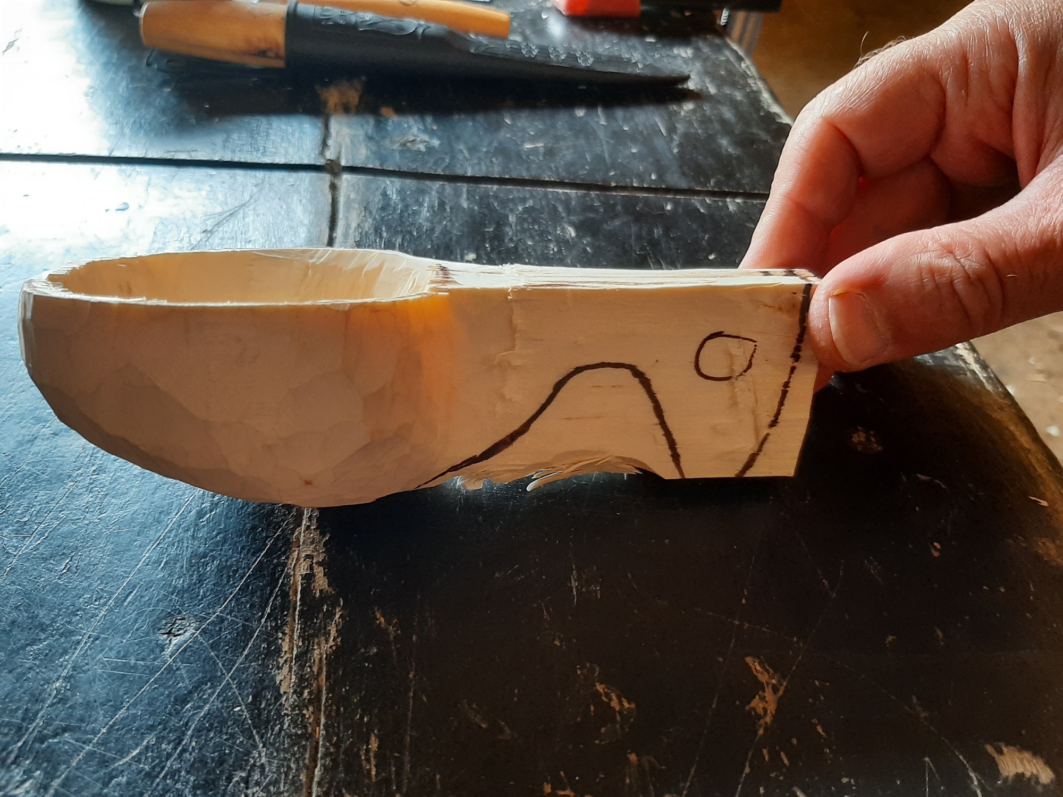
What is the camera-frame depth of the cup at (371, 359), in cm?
19.3
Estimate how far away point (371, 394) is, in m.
0.167
